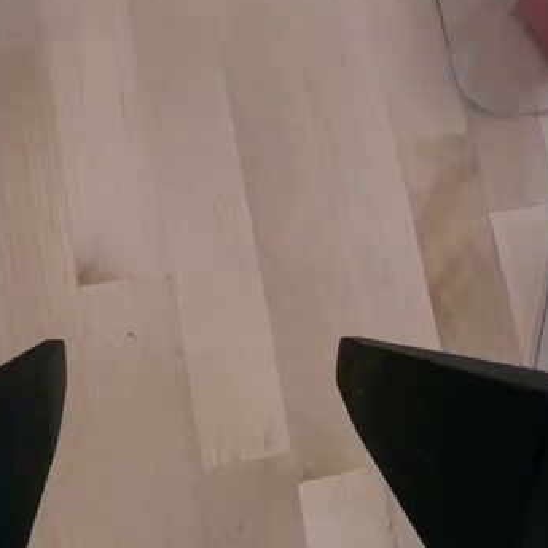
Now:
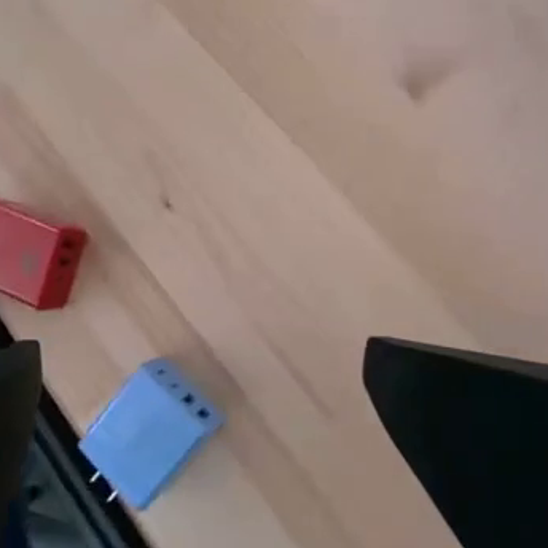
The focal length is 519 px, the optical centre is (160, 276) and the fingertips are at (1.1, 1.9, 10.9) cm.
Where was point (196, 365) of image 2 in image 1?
out of view
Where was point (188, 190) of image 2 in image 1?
out of view
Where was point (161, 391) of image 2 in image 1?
out of view
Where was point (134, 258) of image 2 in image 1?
out of view
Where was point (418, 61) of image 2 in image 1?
[105, 253]
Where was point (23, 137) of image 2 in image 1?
out of view
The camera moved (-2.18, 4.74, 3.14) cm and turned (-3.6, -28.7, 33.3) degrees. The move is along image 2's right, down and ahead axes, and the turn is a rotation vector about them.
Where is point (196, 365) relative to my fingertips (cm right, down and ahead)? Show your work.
In image 1: out of view, so can't triangulate
Estimated depth ≈ 26.0 cm
Right of the camera = (x - centre x) · depth / focal length = (196 - 160) · 26.0 / 519 = 1.8 cm
Down from the camera = (y - centre y) · depth / focal length = (365 - 276) · 26.0 / 519 = 4.5 cm
Offset = (right, down, depth) - fingertips = (1.8, 4.5, 26.0) - (1.1, 1.9, 10.9) = (0.7, 2.6, 15.1) cm
Between the fingers? no
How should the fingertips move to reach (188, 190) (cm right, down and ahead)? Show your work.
In image 1: out of view, so can't triangulate
Estimated depth ≈ 26.0 cm
Right of the camera = (x - centre x) · depth / focal length = (188 - 160) · 26.0 / 519 = 1.4 cm
Down from the camera = (y - centre y) · depth / focal length = (190 - 276) · 26.0 / 519 = -4.3 cm
Offset = (right, down, depth) - fingertips = (1.4, -4.3, 26.0) - (1.1, 1.9, 10.9) = (0.3, -6.2, 15.1) cm
Between the fingers? no
